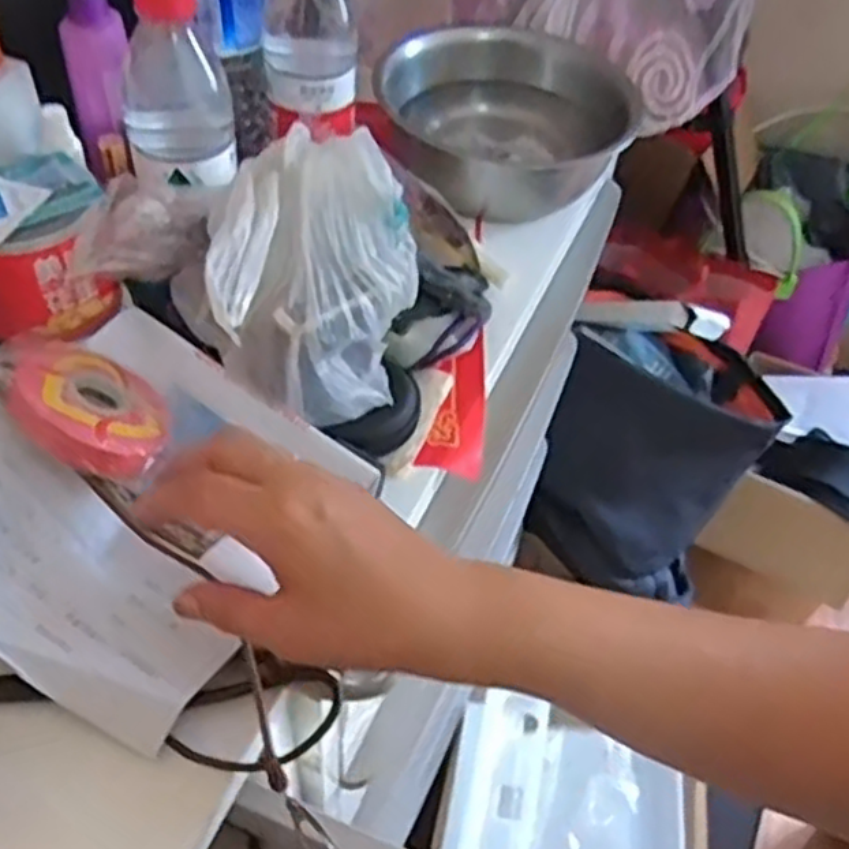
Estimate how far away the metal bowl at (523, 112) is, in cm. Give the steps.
Endpoints: (379, 105), (642, 105)
Actual span ~ 21.6 cm
Span in the image = 642 - 379 = 263 px
Focal length ~ 880 px
Distance = focal length * actual span / span in the image = 880 * 21.6 / 263 = 72.3 cm
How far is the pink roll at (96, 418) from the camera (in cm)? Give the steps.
Endpoints: (5, 366), (166, 446)
Actual span ~ 9.4 cm
Span in the image = sqrt((166 - 5)**2 + (446 - 366)**2) = 180 px
Distance = focal length * actual span / span in the image = 880 * 9.4 / 180 = 46.0 cm
